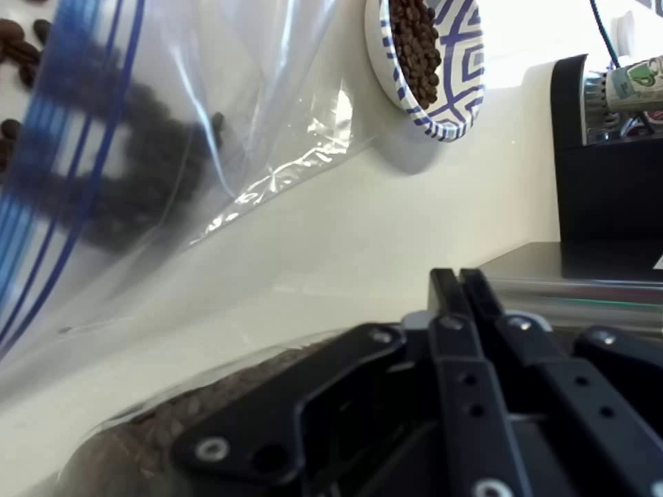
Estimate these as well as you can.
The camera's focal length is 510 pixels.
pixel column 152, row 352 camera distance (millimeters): 234
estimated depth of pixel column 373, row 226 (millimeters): 357
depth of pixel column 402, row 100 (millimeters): 324
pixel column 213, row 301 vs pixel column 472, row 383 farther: pixel column 213, row 301
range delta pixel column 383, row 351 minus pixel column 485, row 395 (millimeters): 23
